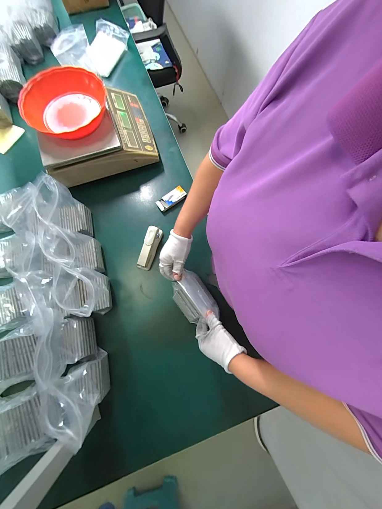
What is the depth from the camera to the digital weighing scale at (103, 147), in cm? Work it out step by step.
Edge pixels: (39, 153), (147, 121)
Physical size across the view ≈ 34.4 cm
Apparent size = sqrt((147 - 39)^2 + (153 - 121)^2) = 113 px
Focal length ≈ 190 px
Depth = focal length * physical size / apparent size = 190 * 34.4 / 113 = 57.8 cm
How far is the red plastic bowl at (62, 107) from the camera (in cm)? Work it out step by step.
Edge pixels: (17, 103), (106, 103)
Physical size across the view ≈ 23.4 cm
Apparent size = 106 - 17 = 89 px
Depth = focal length * physical size / apparent size = 190 * 23.4 / 89 = 50.0 cm
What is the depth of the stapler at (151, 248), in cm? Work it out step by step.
Edge pixels: (156, 227), (142, 269)
Physical size across the view ≈ 12.5 cm
Apparent size = sqrt((156 - 142)^2 + (269 - 227)^2) = 44 px
Depth = focal length * physical size / apparent size = 190 * 12.5 / 44 = 54.0 cm
